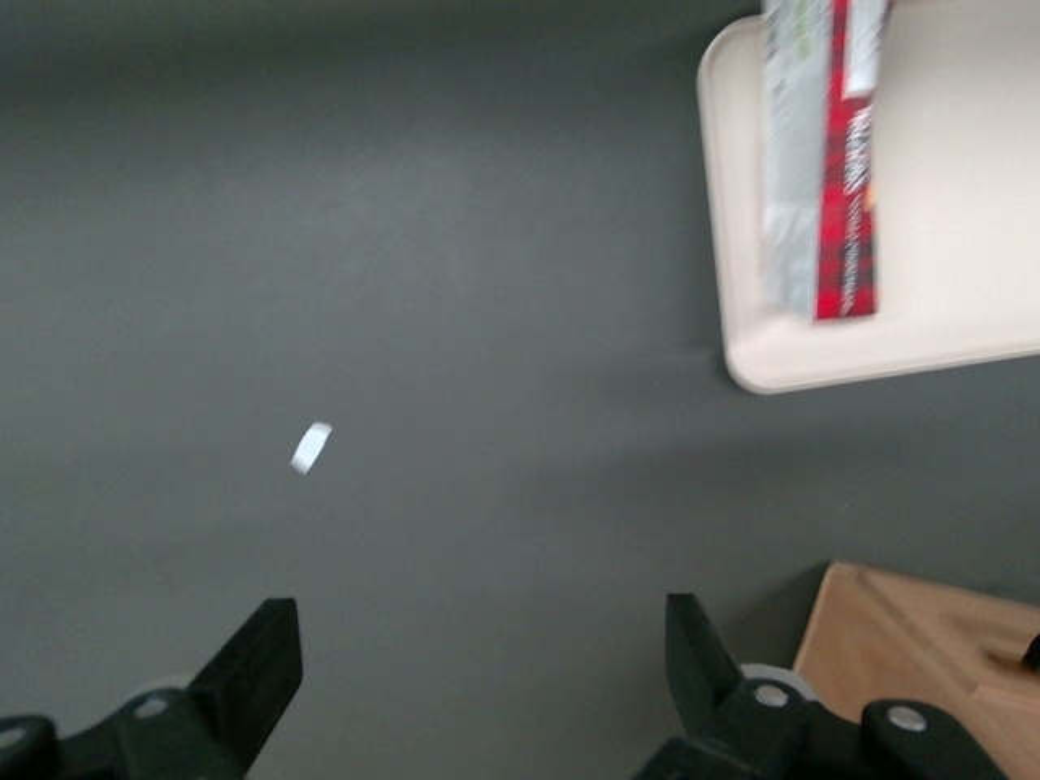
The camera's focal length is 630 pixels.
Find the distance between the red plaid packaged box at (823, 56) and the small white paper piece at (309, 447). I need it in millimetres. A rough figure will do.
approximately 454 mm
